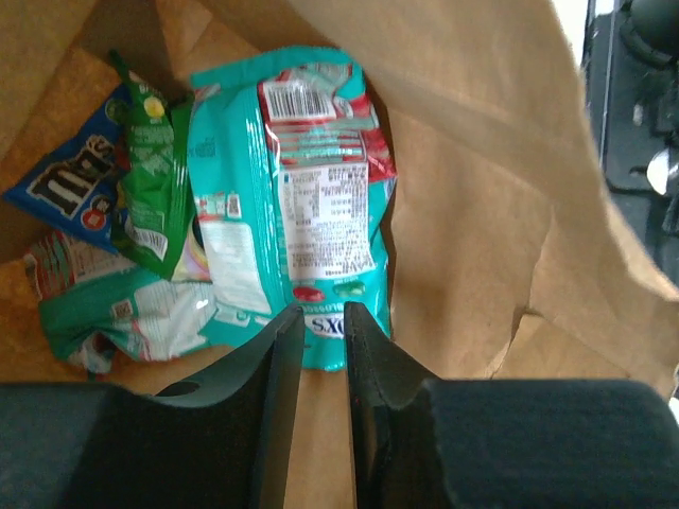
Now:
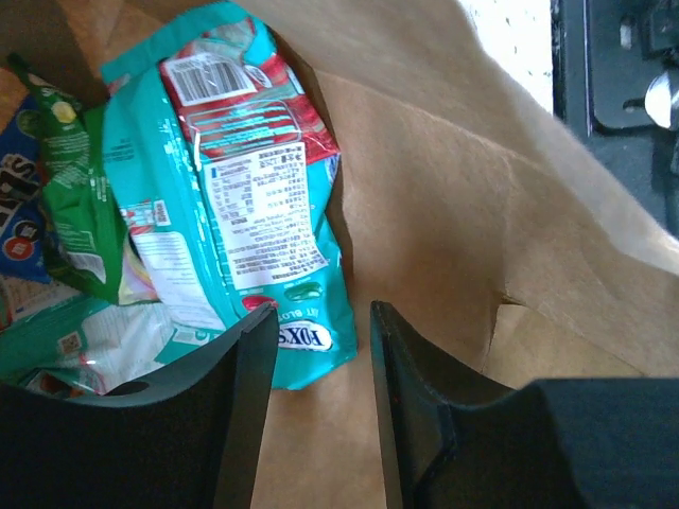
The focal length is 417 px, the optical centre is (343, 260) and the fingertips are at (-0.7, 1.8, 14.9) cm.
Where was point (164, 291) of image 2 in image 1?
[219, 273]
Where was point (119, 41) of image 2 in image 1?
[202, 50]
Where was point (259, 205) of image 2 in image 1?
[324, 211]
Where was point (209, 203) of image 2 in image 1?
[278, 203]
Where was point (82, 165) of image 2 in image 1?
[166, 156]
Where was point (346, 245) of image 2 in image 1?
[391, 254]
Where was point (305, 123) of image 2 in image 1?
[371, 148]
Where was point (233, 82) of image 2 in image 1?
[318, 107]
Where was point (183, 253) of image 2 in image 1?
[246, 243]
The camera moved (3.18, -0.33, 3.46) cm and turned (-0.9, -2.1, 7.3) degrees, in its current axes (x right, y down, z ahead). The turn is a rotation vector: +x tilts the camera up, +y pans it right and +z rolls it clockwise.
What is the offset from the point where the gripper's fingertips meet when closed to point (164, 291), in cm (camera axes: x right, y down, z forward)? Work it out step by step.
Same point in image 1: (219, 273)
Lens distortion: small
Corrected for the turn = (219, 273) rotated by (0.9, 2.1, -7.3) degrees = (238, 281)
Shift in x = 238 − 164 = 74 px
Pixels from centre = 238 − 343 = -105 px
Depth = (focal length × move right − pixels from centre × move ahead) ÷ shift = (417 × 3.18 − (-105) × 3.46) ÷ 74 = (1326.06 − (-363.3)) ÷ 74 = 1689.36 ÷ 74 = 22.8 cm
Right of the camera = (x − centre x) × depth ÷ focal length = (164 − 343) × 22.8 ÷ 417 = -9.8 cm
Down from the camera = (y − centre y) × depth ÷ focal length = (291 − 260) × 22.8 ÷ 417 = 1.7 cm
Offset = (right, down, depth) − fingertips = (-9.8, 1.7, 22.8) − (-0.7, 1.8, 14.9) = (-9.1, -0.1, 7.9) cm
Would the fingertips close on that exact spot? no
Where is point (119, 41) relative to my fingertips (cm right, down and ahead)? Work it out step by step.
Same point in image 1: (202, 50)
Lens distortion: small
Corrected for the turn = (202, 50) rotated by (0.9, 2.1, -7.3) degrees = (192, 63)
Shift in x = 192 − 119 = 73 px
Pixels from centre = 192 − 343 = -151 px
Depth = (focal length × move right − pixels from centre × move ahead) ÷ shift = (417 × 3.18 − (-151) × 3.46) ÷ 73 = (1326.06 − (-522.46)) ÷ 73 = 1848.52 ÷ 73 = 25.3 cm
Right of the camera ≈ -13.8 cm
Down from the camera ≈ -13.4 cm
Offset = (right, down, depth) − fingertips = (-13.8, -13.4, 25.3) − (-0.7, 1.8, 14.9) = (-13.1, -15.2, 10.4) cm
Would the fingertips close on that exact spot? no
